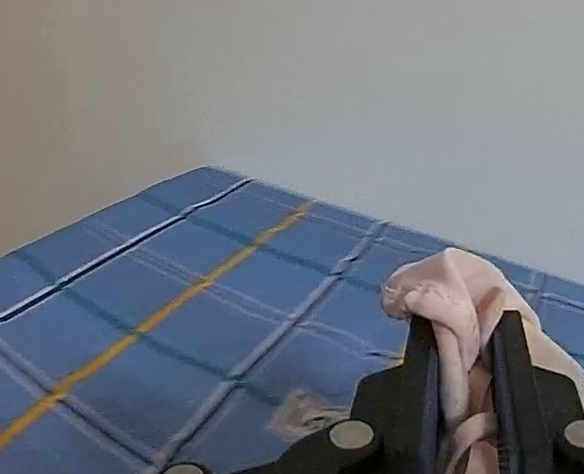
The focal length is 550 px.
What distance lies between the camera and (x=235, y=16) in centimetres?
53.0

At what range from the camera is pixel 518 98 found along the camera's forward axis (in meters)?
0.425

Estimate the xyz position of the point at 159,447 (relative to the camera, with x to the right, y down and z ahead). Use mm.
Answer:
(-73, 106, 264)

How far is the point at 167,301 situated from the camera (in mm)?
375

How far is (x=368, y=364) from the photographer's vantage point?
340 mm

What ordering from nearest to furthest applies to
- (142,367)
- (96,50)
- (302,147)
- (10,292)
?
1. (142,367)
2. (10,292)
3. (302,147)
4. (96,50)

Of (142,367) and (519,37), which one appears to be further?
(519,37)

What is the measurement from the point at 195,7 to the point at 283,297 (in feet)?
1.107

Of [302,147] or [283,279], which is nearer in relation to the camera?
[283,279]

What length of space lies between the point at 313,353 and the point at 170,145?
36.5 cm

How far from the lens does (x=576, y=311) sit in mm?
411

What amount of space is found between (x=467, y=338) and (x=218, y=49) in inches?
19.90

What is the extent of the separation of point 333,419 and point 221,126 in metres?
0.372

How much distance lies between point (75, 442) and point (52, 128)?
1.924 feet

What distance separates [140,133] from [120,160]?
0.177 ft

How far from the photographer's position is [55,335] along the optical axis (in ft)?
1.068

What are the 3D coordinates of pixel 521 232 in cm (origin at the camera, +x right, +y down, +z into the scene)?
(20.5, -0.2, 46.4)

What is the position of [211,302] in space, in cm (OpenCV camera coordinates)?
(-5.8, 4.5, 38.3)

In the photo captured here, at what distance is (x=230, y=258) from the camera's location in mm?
437

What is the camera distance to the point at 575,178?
16.70 inches

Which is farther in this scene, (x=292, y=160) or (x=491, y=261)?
(x=292, y=160)

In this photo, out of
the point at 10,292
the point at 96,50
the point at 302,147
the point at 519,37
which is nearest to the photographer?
the point at 10,292

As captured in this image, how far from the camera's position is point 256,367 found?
32.8 cm
